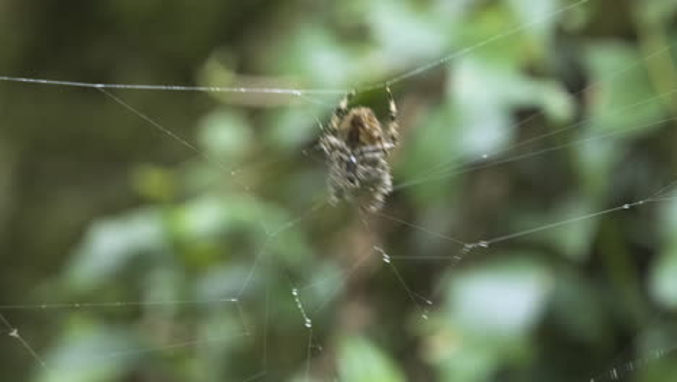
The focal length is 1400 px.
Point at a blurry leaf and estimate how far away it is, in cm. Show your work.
Location: (499, 297)
Opposite edges: (449, 311), (551, 282)
Span in pixels = sqrt((551 - 449)^2 + (311 - 282)^2) = 106 px
Actual span ≈ 5.0 cm
Depth = focal length * actual span / span in pixels = 1400 * 5.0 / 106 = 66.0 cm
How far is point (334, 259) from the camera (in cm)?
74.5
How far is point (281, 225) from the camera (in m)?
0.729
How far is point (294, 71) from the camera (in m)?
0.725
